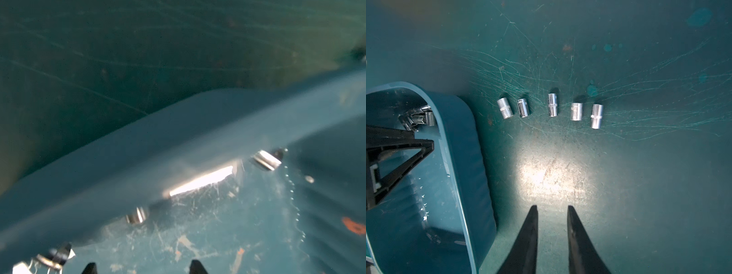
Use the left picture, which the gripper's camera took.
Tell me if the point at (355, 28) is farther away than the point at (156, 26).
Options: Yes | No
Yes
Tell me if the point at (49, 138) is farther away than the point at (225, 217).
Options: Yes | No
No
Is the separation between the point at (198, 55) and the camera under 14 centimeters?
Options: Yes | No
Yes
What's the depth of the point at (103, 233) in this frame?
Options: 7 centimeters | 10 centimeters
10 centimeters
